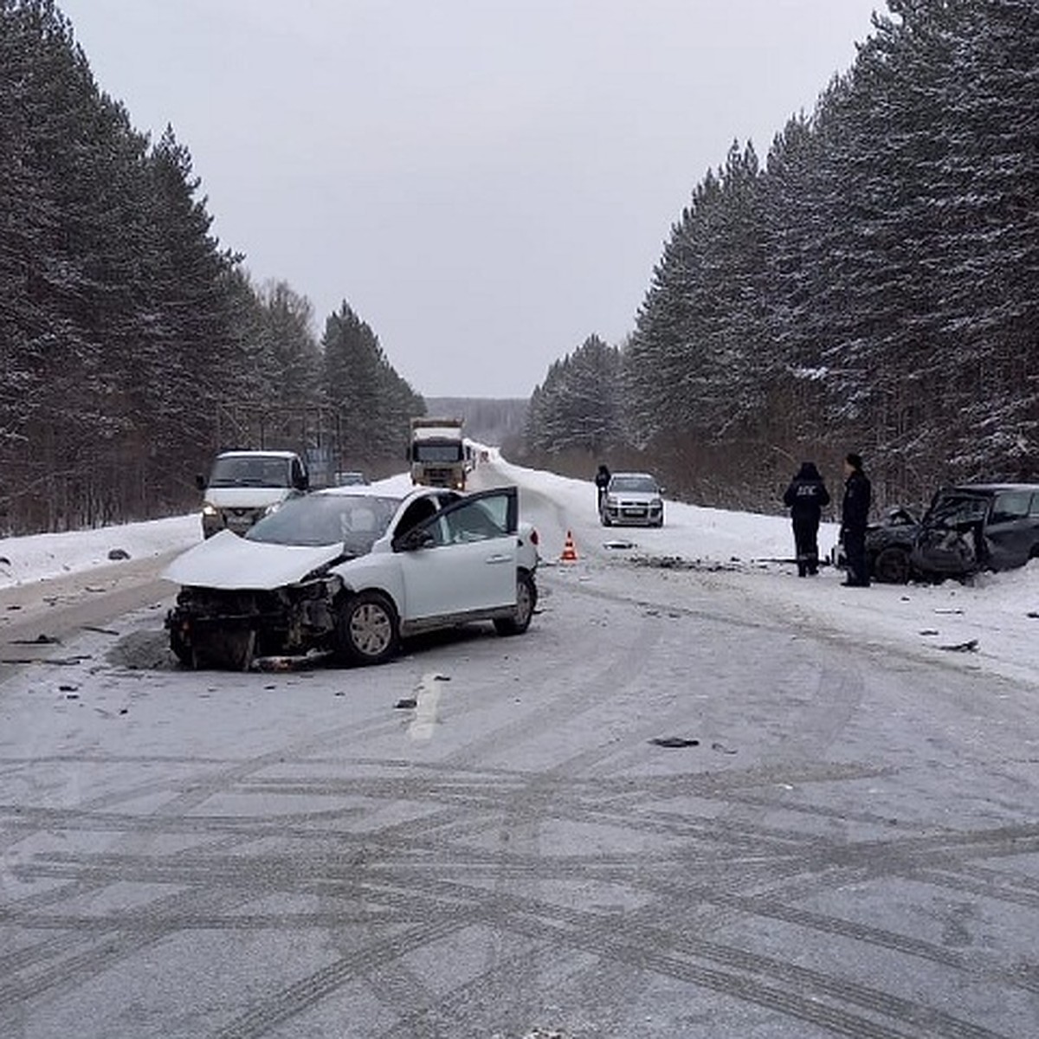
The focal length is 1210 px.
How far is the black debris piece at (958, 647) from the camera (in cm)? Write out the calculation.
Edges: (941, 650), (978, 642)
Physical size ~ 37.7 cm
Apparent size = sqrt((978 - 941)**2 + (650 - 642)**2) = 38 px
Depth = focal length * physical size / apparent size = 1210 * 37.7 / 38 = 1200.4 cm
